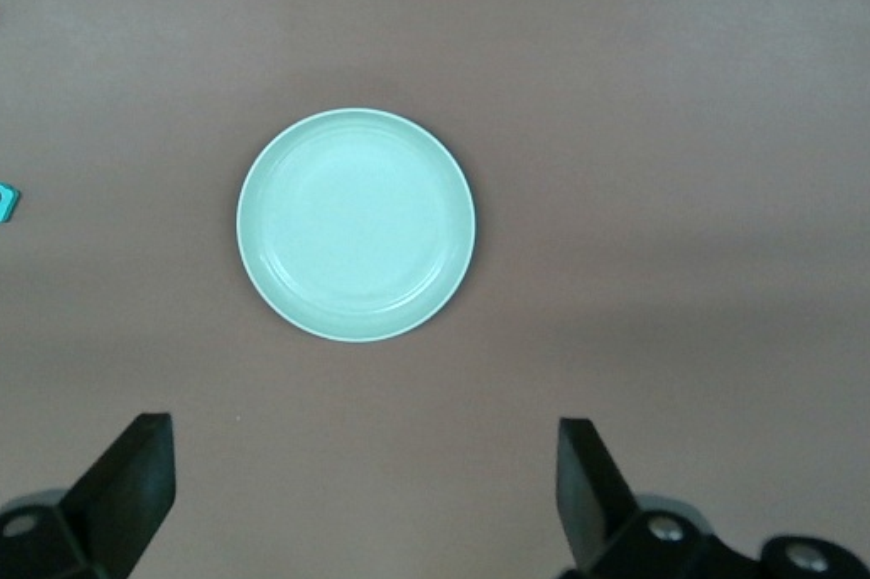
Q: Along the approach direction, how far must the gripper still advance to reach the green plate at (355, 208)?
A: Around 15.8 inches
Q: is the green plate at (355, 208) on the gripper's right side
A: No
